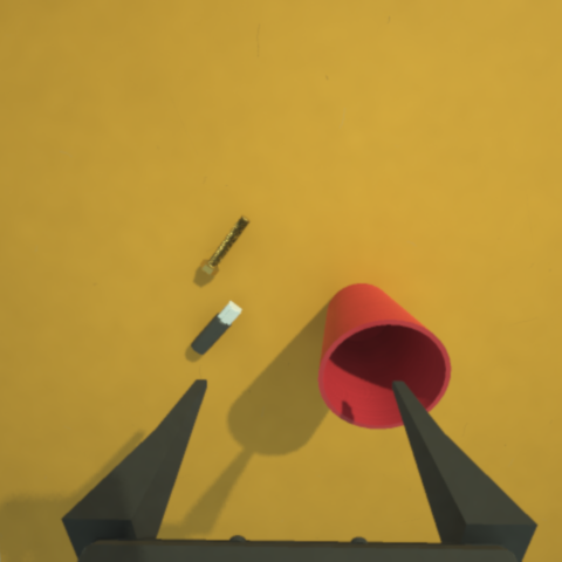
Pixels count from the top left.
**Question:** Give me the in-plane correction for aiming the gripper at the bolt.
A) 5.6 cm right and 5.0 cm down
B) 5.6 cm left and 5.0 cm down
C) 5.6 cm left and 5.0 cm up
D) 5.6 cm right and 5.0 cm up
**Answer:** C

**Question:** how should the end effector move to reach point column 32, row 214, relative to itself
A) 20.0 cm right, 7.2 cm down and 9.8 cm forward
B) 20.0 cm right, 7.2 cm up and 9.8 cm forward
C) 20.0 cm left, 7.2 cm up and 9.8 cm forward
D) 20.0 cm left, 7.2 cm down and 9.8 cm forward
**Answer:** C

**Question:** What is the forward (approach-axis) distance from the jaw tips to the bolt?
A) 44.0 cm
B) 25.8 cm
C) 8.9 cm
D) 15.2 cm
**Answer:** C

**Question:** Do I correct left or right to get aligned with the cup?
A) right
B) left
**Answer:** A

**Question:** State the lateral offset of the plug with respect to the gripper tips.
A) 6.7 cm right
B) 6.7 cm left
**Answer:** B

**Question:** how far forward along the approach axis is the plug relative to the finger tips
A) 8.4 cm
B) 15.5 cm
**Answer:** A

